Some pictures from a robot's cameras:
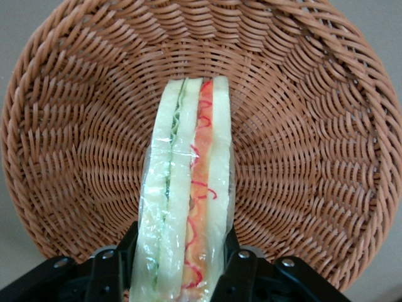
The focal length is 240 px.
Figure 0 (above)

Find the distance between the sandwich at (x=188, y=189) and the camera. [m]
0.135 m.
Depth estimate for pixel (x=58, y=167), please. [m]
0.215 m.
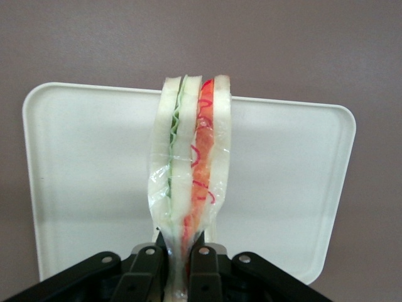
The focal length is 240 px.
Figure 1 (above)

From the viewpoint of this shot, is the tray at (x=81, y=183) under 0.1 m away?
No.
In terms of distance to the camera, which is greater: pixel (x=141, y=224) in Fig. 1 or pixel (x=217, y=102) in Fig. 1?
Pixel (x=141, y=224) in Fig. 1.
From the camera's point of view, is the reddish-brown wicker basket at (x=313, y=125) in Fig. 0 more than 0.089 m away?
Yes.
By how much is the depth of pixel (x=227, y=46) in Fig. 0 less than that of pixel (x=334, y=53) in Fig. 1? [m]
0.102 m.
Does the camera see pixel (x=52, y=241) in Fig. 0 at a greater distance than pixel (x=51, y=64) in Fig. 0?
Yes.
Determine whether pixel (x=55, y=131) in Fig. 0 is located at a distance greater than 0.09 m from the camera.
Yes.
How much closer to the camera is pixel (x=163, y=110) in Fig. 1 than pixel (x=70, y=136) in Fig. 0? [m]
0.073 m.
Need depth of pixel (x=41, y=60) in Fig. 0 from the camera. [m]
0.163 m.
